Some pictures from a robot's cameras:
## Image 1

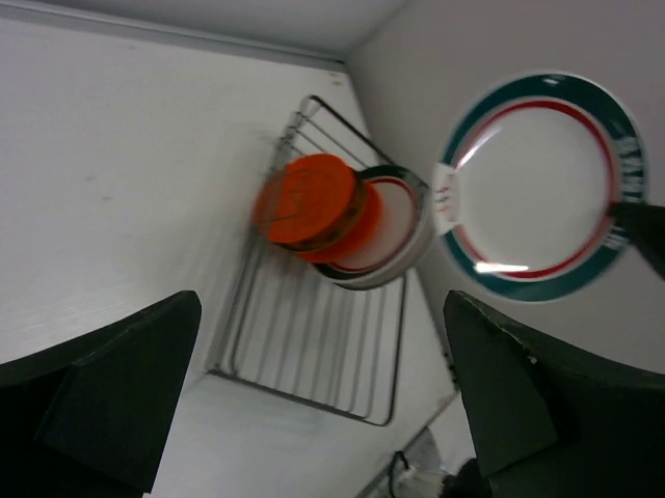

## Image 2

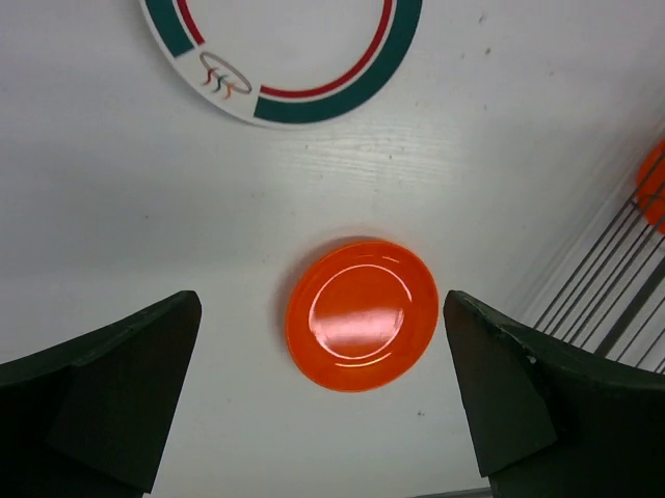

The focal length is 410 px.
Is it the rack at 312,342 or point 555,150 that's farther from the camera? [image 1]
the rack at 312,342
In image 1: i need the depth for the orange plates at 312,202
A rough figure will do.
54 cm
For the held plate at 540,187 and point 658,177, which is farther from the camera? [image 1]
point 658,177
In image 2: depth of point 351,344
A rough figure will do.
39 cm
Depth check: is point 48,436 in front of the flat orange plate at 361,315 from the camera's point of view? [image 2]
yes
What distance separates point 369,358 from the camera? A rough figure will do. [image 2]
40 cm
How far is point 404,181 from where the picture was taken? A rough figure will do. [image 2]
36 cm
